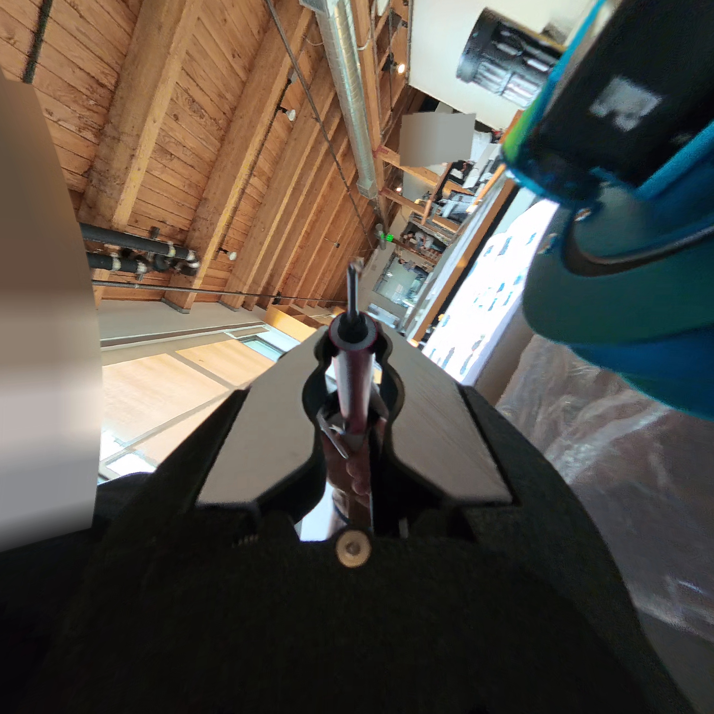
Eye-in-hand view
The segment joining the red handle at pixel <353, 370> and pixel <262, 104> has a length of 4.24m.
The red handle at pixel <353, 370> is at a depth of 0.14m.
Pixel <130, 175> lies at roughly 2.30m from the camera.
Relative to the camera, pixel <176, 501> sits at a depth of 0.06m.
